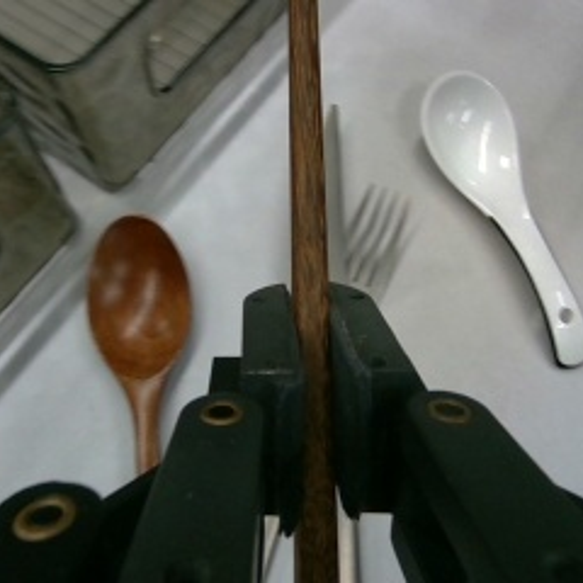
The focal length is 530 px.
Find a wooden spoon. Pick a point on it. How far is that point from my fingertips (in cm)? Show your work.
Where the fingertips would meet: pixel (304, 327), depth ≈ 11.4 cm
Wooden spoon: pixel (139, 297), depth ≈ 20.2 cm
Ahead = object depth - fingertip depth = 20.2 - 11.4 = 8.8 cm
Right of the fingertips ≈ -5.5 cm
Down from the fingertips ≈ -0.5 cm
Total distance = √(ahead² + right² + down²) = √(8.8² + (-5.5)² + (-0.5)²) = 10.4 cm
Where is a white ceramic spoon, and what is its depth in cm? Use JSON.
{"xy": [470, 129], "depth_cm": 24.5}
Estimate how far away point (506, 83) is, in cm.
26.2
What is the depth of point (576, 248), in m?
0.231
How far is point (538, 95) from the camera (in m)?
0.260
